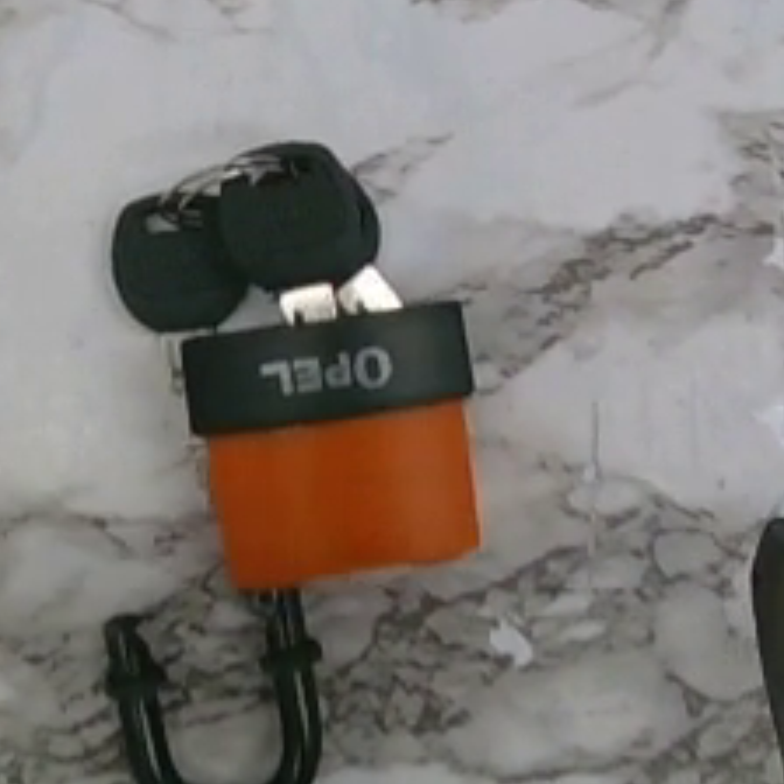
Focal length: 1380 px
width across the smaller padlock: 42 mm
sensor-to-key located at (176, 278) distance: 230 mm
